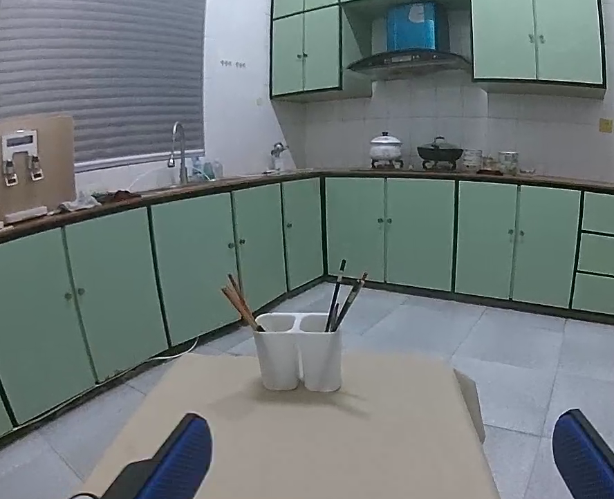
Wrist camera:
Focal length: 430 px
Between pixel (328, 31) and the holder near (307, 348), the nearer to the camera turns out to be the holder near (307, 348).
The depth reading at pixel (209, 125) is 2.71m.
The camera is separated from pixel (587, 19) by 1.74m.
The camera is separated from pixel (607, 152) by 2.18m.
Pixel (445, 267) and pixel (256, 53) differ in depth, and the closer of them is pixel (445, 267).
